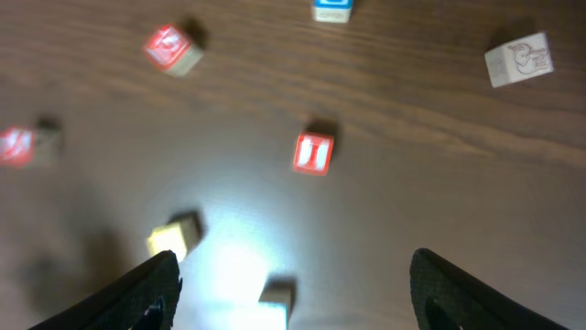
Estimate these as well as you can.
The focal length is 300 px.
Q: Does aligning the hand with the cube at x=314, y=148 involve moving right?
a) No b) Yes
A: b
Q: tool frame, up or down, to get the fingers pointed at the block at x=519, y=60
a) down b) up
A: b
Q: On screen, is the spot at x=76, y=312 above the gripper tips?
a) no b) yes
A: a
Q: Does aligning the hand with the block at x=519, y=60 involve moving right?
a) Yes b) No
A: a
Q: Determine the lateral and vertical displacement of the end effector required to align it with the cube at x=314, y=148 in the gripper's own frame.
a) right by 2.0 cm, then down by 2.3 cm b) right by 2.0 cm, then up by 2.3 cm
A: a
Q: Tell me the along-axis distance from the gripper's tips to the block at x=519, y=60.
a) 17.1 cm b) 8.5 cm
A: a
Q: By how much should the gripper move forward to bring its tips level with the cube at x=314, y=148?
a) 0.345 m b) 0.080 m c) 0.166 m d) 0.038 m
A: c
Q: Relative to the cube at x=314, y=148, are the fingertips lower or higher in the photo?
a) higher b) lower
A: b
